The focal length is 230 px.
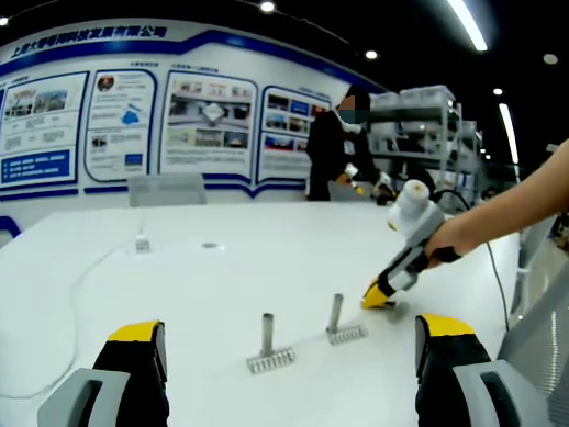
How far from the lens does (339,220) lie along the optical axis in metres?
0.966

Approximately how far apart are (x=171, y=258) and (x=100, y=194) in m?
1.882

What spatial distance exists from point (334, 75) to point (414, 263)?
3.084 metres

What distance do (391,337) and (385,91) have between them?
13.021 ft

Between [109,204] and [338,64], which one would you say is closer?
[109,204]

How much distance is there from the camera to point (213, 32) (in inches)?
70.92

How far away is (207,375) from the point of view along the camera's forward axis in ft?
0.617

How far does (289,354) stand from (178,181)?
3.572ft

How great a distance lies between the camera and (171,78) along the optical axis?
1.745 m

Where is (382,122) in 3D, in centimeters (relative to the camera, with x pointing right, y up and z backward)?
(140.3, 130.6, -294.3)

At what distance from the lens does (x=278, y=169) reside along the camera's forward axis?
8.306 ft

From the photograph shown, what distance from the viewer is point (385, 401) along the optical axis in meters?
0.158

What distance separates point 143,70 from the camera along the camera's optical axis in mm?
1574

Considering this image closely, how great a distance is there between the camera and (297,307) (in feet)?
1.096

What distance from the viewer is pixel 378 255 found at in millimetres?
574

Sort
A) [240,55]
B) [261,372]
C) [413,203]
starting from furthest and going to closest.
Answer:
[240,55] > [413,203] > [261,372]

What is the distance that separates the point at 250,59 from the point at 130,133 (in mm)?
1444

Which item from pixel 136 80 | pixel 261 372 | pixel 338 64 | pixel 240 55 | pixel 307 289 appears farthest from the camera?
pixel 338 64

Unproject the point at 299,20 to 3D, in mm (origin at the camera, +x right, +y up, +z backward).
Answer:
(173, 2374, -2128)

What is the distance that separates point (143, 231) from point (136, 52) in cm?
205.1

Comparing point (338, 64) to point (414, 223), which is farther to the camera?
point (338, 64)

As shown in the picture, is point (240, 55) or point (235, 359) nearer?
point (235, 359)

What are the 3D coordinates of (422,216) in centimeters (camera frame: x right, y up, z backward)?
(18.0, -0.4, -26.6)
